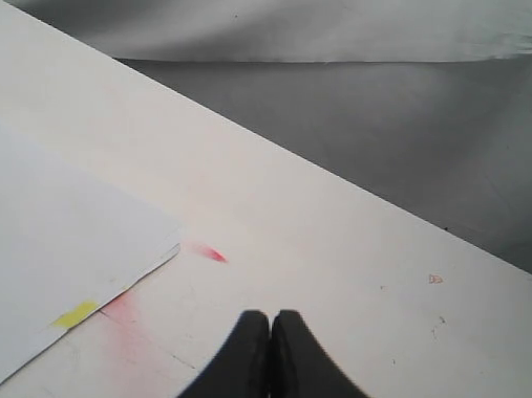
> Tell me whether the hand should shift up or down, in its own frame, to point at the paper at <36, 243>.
down
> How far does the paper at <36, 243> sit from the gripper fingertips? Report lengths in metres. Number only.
0.308
